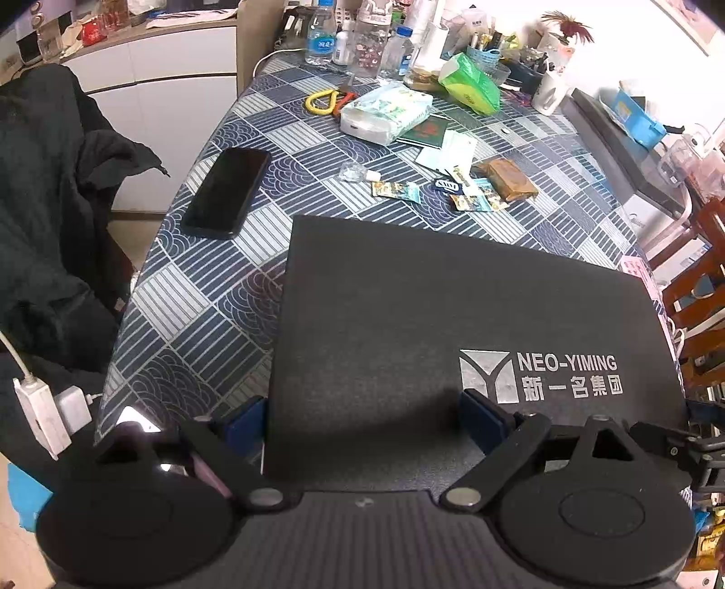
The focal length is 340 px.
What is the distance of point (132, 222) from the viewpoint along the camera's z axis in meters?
1.144

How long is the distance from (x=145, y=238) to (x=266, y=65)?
2.922 ft

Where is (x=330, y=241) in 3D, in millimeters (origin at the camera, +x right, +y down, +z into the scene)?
(-18, -42, 183)

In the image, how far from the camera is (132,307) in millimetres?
307

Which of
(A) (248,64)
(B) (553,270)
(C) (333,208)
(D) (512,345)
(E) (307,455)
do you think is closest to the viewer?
(E) (307,455)

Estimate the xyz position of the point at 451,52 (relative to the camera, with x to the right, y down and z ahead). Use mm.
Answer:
(259, -780, 743)

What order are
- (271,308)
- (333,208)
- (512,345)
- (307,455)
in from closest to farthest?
1. (307,455)
2. (512,345)
3. (271,308)
4. (333,208)

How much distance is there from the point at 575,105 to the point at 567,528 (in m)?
1.345

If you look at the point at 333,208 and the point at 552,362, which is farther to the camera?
the point at 333,208

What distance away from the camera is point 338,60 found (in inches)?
23.61

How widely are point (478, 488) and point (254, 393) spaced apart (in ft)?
0.883

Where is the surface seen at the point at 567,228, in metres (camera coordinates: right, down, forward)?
(0.356, -0.156, 0.497)

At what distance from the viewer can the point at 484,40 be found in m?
0.636

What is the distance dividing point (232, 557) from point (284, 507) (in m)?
0.017

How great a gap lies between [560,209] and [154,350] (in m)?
0.652

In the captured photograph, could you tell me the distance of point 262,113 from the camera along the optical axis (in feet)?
1.590

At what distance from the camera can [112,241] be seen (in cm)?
43.0

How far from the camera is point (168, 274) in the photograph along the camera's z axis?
0.331m

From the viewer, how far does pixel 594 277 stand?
19.7 cm

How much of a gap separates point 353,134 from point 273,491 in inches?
20.65

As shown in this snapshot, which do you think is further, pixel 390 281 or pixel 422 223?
pixel 422 223

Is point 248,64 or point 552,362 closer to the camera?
point 552,362

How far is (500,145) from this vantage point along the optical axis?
57.0cm
